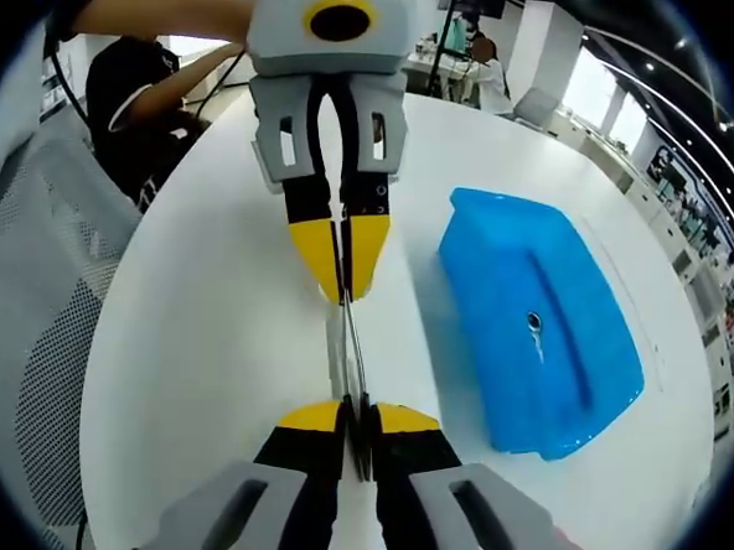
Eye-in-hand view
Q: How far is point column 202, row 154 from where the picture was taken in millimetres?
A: Somewhere near 258 millimetres.
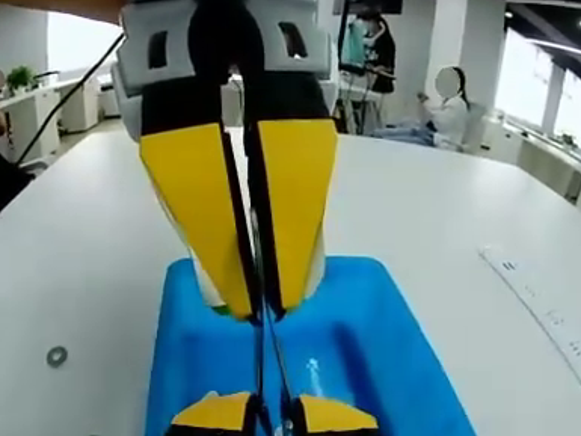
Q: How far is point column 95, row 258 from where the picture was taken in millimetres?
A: Somewhere near 233 millimetres.
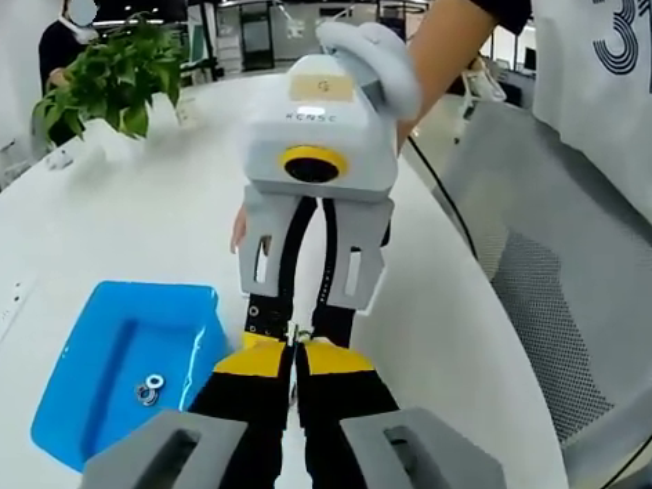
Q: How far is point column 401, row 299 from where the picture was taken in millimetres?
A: Somewhere near 271 millimetres.
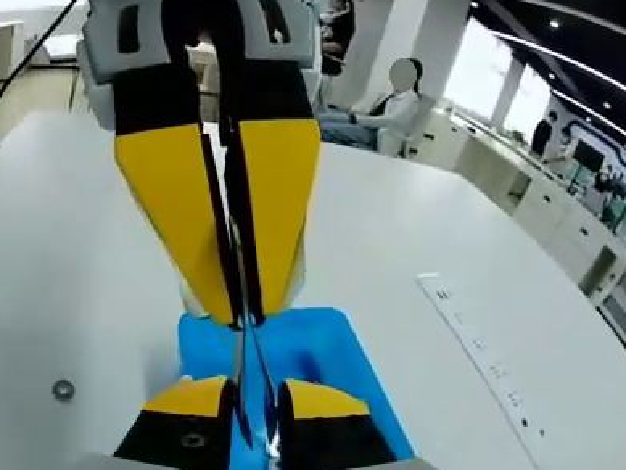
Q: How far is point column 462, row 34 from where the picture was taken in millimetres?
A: Somewhere near 3627 millimetres.
